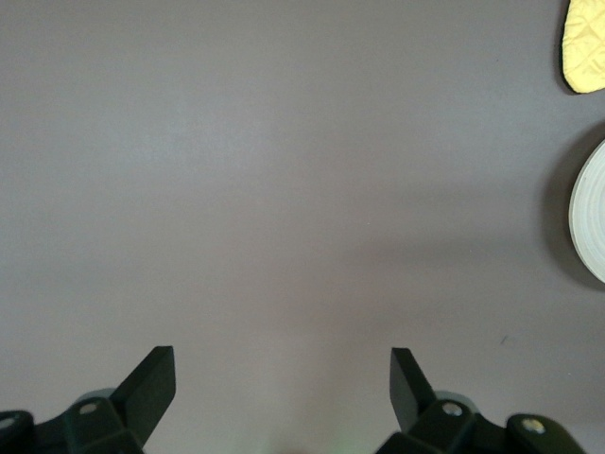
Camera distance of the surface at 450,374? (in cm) Around 66.2 centimetres
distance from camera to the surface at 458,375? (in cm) Around 66.2 centimetres
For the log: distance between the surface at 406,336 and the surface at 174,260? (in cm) Around 43.2 centimetres
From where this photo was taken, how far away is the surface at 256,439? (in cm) Around 70.0 centimetres
